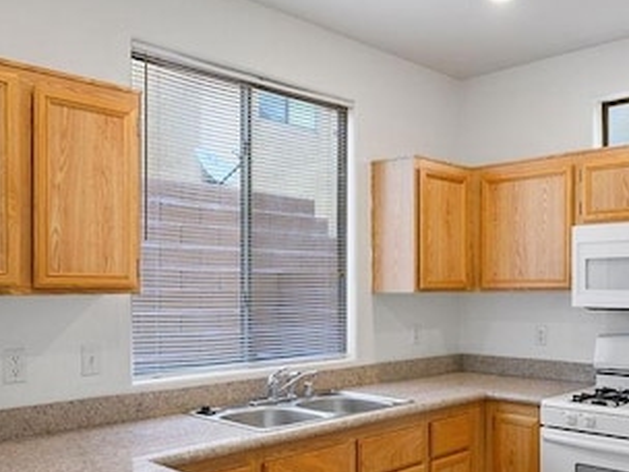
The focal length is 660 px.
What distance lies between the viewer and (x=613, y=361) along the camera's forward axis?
131 inches

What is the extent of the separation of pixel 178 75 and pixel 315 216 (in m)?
1.02

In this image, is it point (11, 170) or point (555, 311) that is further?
point (555, 311)

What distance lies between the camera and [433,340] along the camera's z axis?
13.6 ft

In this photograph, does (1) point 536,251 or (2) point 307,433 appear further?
(1) point 536,251

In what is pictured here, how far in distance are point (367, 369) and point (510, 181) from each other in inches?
53.4

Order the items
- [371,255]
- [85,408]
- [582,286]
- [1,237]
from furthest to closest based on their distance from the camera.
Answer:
[371,255] → [582,286] → [85,408] → [1,237]

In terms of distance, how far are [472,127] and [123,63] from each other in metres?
2.33

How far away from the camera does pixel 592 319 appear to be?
3.58 metres

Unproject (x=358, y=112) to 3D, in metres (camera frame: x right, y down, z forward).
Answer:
(0.27, -0.70, 3.87)

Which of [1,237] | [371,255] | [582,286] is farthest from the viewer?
[371,255]

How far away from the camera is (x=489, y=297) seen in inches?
164

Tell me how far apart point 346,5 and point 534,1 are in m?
0.92

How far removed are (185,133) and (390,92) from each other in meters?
1.37

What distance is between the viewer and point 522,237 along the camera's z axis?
366 cm

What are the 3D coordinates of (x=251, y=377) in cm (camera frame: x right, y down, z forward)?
(-29, 69, 326)

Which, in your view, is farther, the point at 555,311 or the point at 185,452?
the point at 555,311

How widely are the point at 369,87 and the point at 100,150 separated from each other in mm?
1873

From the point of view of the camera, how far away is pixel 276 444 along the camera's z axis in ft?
8.27

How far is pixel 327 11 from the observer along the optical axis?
346cm

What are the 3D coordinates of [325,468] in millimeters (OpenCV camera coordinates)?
(53, 959, 2690)

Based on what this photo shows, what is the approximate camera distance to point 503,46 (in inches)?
150

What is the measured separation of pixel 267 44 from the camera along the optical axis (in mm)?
3460
